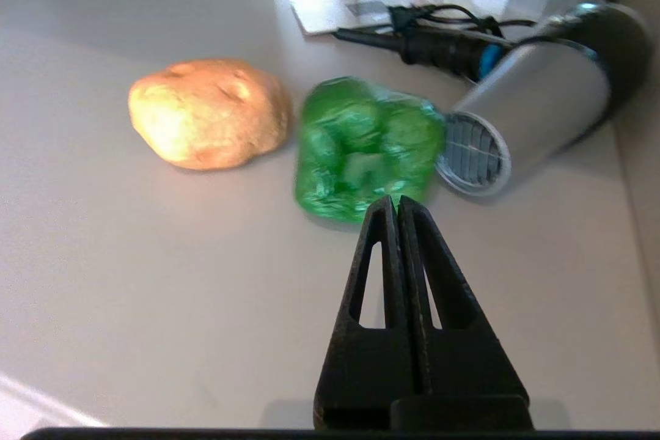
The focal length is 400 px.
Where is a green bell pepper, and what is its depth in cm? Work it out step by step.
Pixel: (367, 156)
Edges: (344, 221), (385, 88)
Span in pixels = √((385 − 344)² + (221 − 88)²) = 139 px
Physical span ≈ 6.6 cm
Depth = focal length × physical span / span in pixels = 400 × 6.6 / 139 = 19.0 cm
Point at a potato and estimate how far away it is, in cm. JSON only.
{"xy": [210, 113], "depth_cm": 21.6}
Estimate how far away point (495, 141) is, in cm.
21.2
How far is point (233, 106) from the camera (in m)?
0.220
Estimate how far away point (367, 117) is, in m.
0.173
